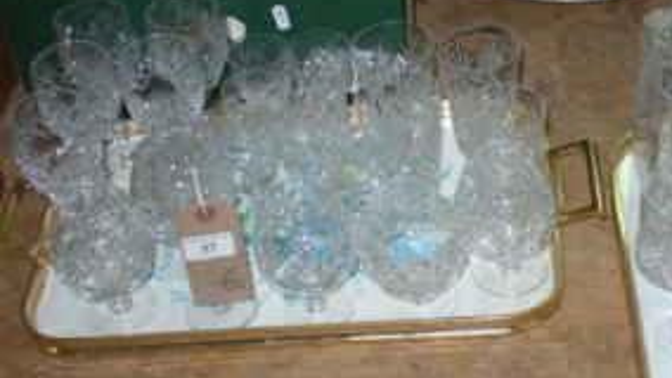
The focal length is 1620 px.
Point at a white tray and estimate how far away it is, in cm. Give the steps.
Pixel: (275, 313)
Opposite edges: (29, 322), (559, 275)
Apparent span = √((559 − 29)² + (322 − 275)²) = 532 px
True span ≈ 38.2 cm
Distance from the camera = focal length × true span / apparent span = 1620 × 38.2 / 532 = 116.3 cm
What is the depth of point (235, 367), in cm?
115.2
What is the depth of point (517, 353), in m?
1.160
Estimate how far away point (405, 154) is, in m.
1.213
